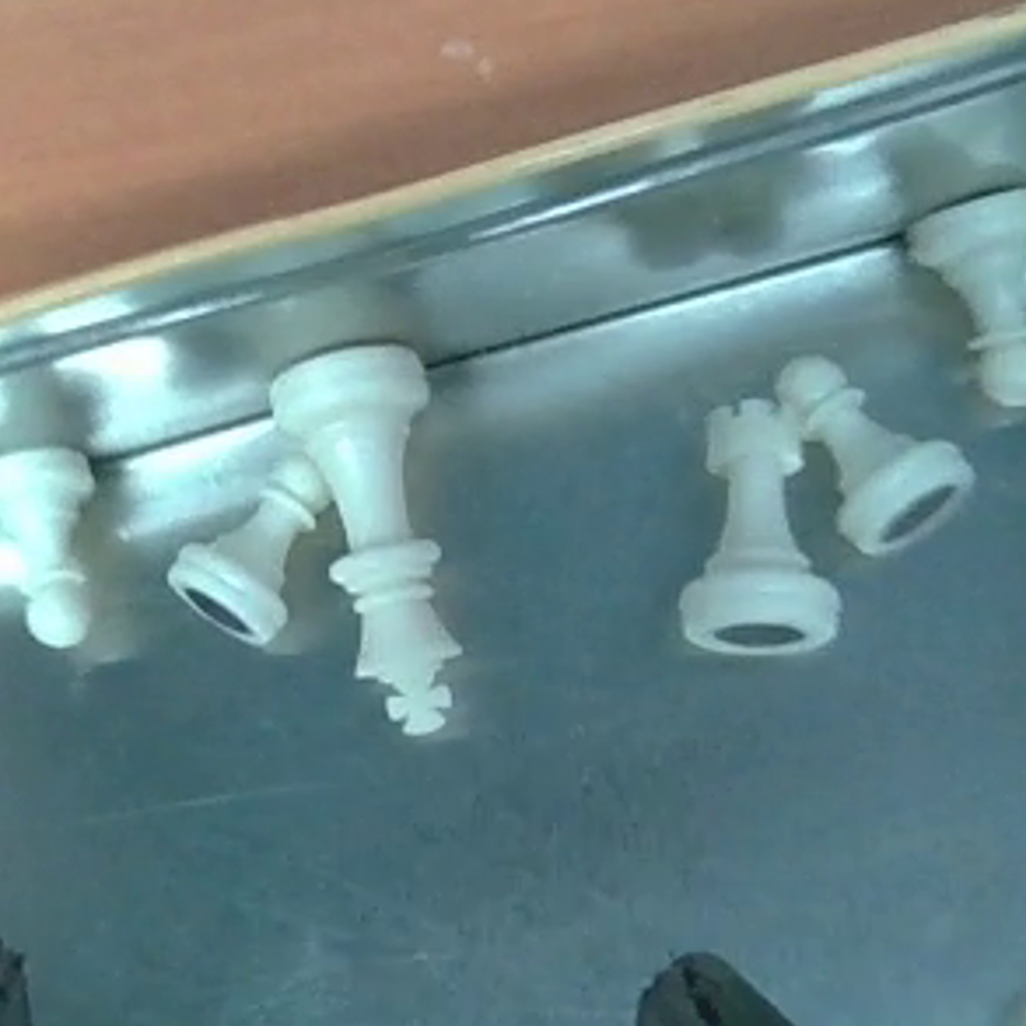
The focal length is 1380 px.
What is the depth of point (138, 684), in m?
0.181
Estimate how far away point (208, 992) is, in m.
0.171
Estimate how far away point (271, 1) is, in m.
0.201
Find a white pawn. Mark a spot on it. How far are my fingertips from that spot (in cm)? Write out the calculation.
Where the fingertips would meet: at (348, 1003), depth ≈ 9.6 cm
White pawn: at (901, 481), depth ≈ 15.7 cm
Forward = object depth - fingertip depth = 15.7 - 9.6 = 6.1 cm
Right of the fingertips ≈ 6.5 cm
Down from the fingertips ≈ -3.9 cm
Distance = √(forward² + right² + down²) = √(6.1² + 6.5² + (-3.9)²) = 9.7 cm
